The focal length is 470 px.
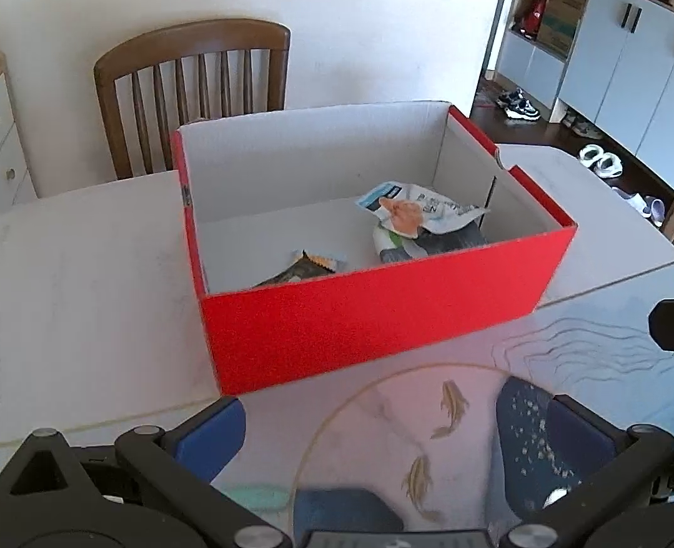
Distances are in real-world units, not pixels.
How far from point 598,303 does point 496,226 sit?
13.3cm

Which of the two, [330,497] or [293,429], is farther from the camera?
[293,429]

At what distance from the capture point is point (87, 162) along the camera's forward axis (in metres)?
1.066

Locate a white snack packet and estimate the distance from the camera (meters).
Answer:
(419, 213), 0.400 meters

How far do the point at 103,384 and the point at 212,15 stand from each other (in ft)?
3.015

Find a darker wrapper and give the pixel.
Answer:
(307, 269)

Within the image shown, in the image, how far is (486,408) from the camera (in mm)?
328

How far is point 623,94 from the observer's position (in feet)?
6.362

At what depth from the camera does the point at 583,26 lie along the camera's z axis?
204.2 centimetres

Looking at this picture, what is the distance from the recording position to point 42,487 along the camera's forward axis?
7.5cm

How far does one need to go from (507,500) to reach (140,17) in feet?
3.610

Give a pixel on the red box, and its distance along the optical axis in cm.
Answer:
(382,310), 30.5 cm

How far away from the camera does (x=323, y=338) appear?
1.005 feet

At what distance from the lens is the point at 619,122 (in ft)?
6.615

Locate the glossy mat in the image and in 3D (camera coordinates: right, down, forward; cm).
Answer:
[450, 422], at (8.1, 10.8, 31.9)

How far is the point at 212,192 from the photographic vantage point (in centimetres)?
43.3

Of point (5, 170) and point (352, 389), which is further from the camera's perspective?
point (5, 170)

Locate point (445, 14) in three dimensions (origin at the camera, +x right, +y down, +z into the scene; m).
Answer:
(0.271, -0.705, 1.099)

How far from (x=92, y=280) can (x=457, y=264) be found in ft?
1.056

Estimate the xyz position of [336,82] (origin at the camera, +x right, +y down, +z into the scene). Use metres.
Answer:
(-0.012, -0.505, 1.165)

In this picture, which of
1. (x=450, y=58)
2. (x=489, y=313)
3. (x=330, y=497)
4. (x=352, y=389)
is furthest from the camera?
(x=450, y=58)
